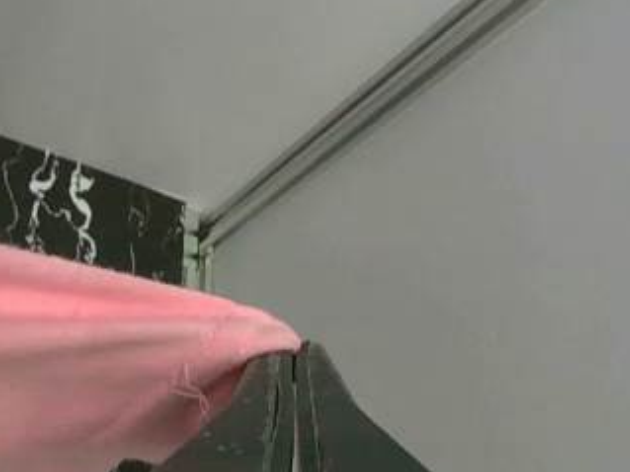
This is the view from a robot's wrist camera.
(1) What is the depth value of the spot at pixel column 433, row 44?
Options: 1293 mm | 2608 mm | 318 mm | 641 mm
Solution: 641 mm
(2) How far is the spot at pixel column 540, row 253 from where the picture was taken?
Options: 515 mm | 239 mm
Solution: 515 mm
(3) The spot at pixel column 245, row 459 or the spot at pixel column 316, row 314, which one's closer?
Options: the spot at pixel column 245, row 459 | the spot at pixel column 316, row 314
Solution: the spot at pixel column 245, row 459
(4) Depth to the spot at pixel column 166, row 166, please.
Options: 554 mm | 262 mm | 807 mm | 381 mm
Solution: 807 mm
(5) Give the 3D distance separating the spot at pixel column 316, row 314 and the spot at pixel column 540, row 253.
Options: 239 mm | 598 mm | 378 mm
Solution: 239 mm
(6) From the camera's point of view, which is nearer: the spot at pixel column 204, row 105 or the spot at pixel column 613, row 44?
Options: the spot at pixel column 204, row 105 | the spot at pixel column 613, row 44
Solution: the spot at pixel column 613, row 44
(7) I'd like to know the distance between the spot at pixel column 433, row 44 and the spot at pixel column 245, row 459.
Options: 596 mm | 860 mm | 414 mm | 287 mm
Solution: 596 mm
